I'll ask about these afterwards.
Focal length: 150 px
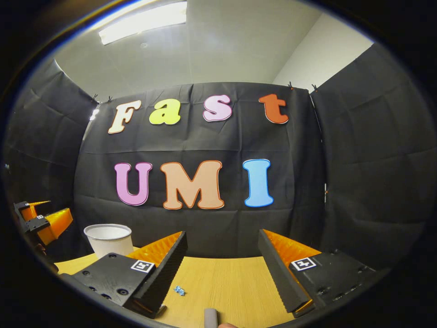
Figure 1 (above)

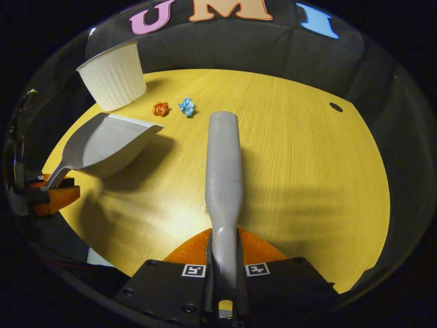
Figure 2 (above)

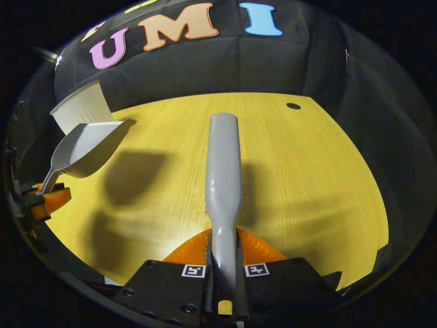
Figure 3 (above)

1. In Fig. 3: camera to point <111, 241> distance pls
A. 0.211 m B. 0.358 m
A.
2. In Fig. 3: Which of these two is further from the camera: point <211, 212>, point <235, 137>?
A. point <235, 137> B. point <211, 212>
A.
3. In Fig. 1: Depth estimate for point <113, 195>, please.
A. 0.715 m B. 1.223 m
A.
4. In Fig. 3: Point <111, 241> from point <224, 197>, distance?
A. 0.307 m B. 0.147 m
A.
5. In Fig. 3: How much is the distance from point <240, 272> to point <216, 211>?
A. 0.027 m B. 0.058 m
B.
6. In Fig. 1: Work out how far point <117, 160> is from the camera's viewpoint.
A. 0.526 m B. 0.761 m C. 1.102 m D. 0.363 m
B.
